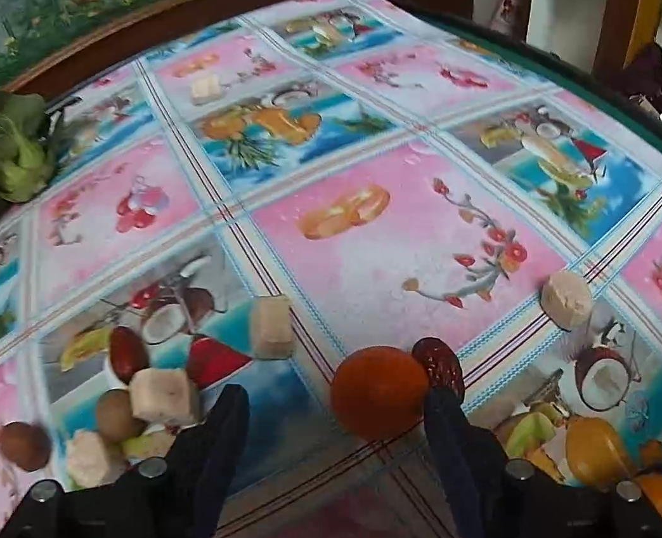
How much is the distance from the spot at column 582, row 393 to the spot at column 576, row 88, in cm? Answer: 32.0
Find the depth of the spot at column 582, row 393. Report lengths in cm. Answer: 13.5
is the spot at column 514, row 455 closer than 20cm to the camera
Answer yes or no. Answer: yes
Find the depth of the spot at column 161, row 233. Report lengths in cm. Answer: 21.5
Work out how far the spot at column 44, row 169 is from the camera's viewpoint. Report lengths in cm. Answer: 26.7
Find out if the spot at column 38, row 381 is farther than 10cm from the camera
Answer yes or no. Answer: yes
